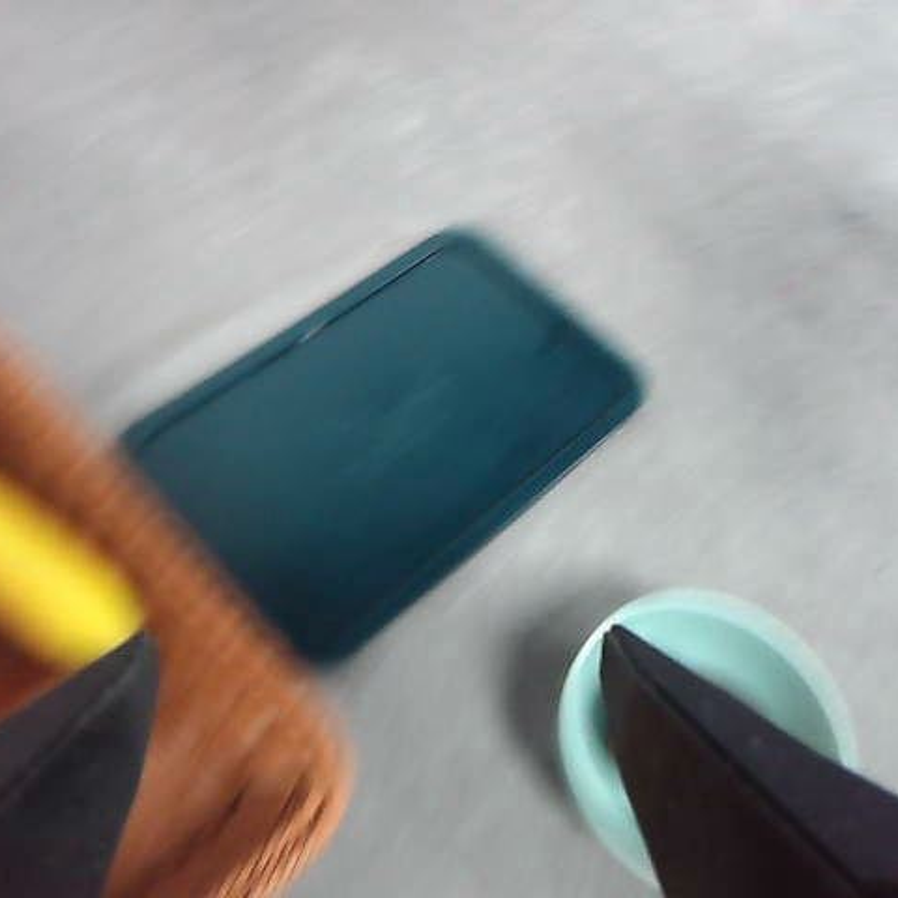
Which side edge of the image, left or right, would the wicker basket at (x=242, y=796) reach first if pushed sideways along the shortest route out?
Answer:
Left
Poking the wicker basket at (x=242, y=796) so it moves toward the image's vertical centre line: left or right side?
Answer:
Left
